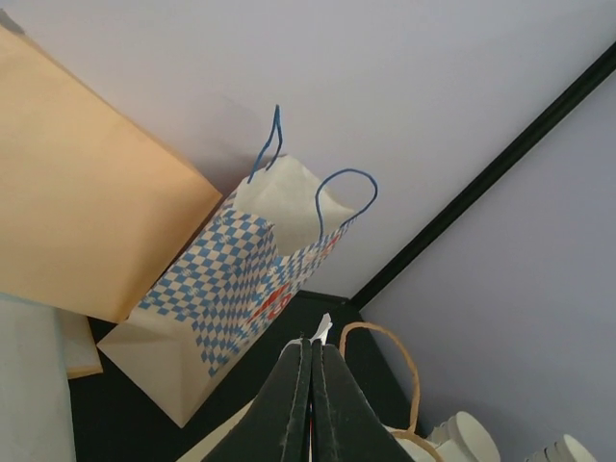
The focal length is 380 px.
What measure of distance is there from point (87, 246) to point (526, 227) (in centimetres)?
78.3

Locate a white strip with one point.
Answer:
(322, 330)

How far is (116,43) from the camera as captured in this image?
412 mm

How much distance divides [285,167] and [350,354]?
1.541ft

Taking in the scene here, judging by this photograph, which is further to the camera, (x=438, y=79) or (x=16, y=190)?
(x=438, y=79)

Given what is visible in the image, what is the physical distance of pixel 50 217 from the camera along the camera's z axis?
0.361 m

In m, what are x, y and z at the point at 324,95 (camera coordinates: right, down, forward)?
(0.022, -0.203, 0.556)

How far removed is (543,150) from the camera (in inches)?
31.05

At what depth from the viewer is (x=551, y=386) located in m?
0.681

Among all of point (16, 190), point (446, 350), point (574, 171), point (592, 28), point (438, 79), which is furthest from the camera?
point (446, 350)

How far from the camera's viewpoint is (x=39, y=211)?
0.352 metres

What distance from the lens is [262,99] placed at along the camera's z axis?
1.713ft

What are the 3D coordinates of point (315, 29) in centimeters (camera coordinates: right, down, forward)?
(0.7, -26.3, 48.3)

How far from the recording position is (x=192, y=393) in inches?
17.77

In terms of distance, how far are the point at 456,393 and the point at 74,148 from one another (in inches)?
31.85

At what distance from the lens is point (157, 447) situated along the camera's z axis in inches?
17.10

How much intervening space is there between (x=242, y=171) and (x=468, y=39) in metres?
0.409

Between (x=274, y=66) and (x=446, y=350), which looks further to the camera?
(x=446, y=350)
